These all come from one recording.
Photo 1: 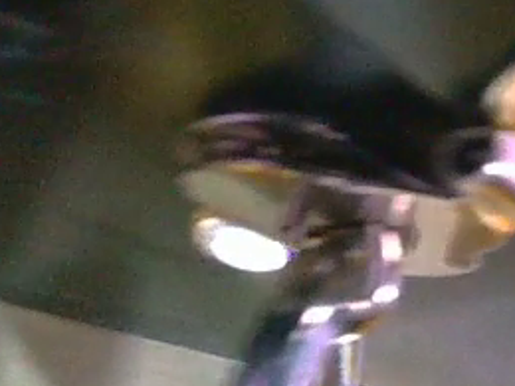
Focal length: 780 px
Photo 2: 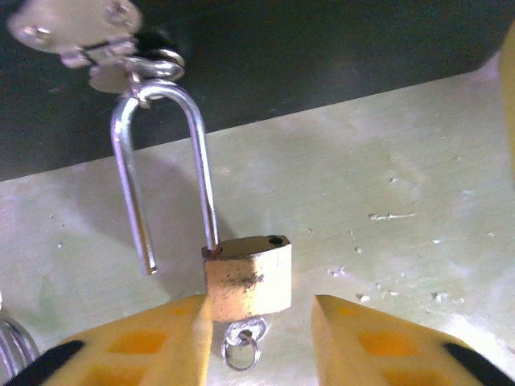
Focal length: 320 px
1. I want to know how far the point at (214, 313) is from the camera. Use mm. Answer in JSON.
{"answer_mm": 107}
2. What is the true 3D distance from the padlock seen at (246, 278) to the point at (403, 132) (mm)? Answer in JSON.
{"answer_mm": 82}
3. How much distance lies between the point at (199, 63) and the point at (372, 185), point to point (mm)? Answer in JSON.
{"answer_mm": 78}
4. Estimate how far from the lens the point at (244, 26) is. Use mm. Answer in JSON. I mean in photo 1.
{"answer_mm": 46}
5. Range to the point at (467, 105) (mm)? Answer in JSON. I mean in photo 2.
{"answer_mm": 121}
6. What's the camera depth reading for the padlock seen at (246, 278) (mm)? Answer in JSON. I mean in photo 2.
{"answer_mm": 103}
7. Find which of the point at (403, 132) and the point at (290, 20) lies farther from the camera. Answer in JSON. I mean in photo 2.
{"answer": "point at (403, 132)"}
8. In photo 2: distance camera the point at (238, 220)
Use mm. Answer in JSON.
{"answer_mm": 128}
